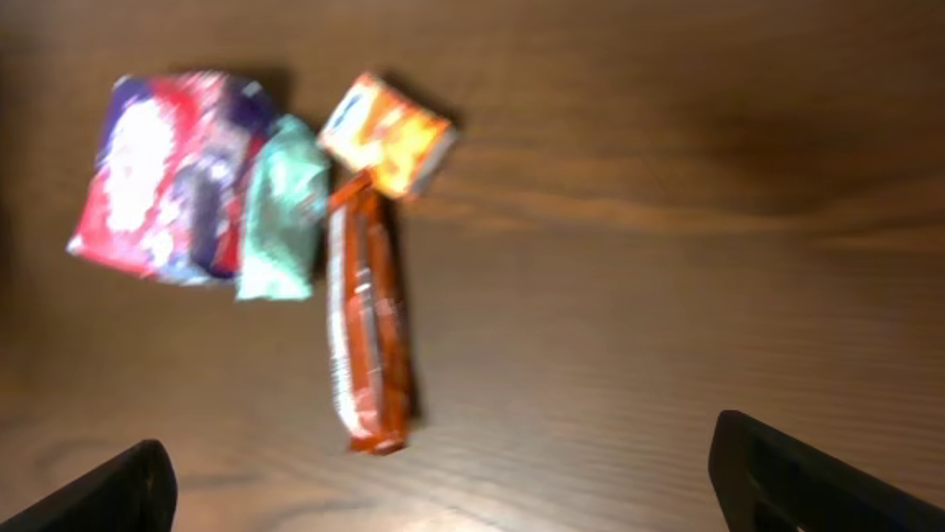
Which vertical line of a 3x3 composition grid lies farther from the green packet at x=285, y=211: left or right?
Right
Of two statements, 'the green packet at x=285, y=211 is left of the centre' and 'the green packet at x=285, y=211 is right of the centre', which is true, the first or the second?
The first
